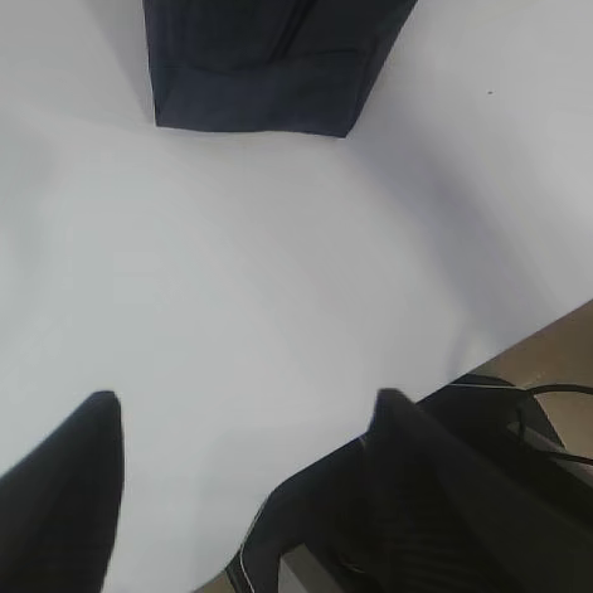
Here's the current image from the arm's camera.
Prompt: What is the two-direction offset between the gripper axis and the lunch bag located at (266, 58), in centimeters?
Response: right by 1.2, up by 6.1

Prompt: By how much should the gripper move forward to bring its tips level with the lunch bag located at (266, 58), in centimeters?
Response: 21.5

